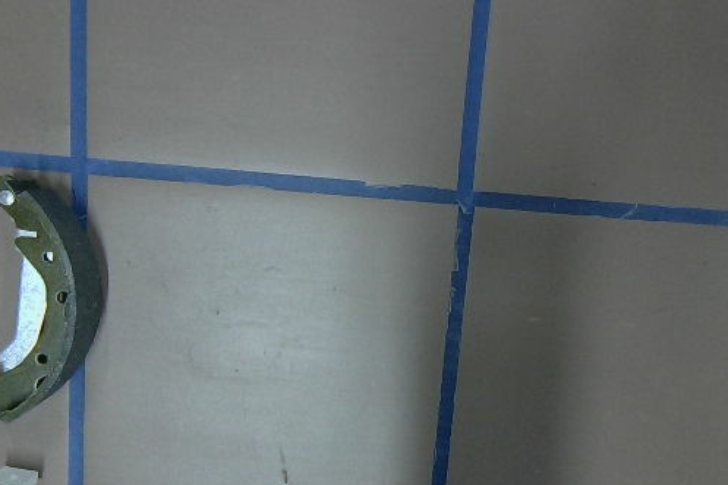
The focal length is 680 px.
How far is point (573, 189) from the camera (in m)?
0.422
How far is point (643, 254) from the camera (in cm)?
43.0
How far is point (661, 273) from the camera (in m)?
0.432
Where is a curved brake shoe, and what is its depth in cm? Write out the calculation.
Position in the image: (60, 283)
Edges: (31, 408), (53, 194)
Size in pixels = sqrt((53 - 31)^2 + (408 - 194)^2) = 215 px
Actual size: about 13.3 cm
Depth = focal length * actual size / size in pixels = 680 * 13.3 / 215 = 42.1 cm
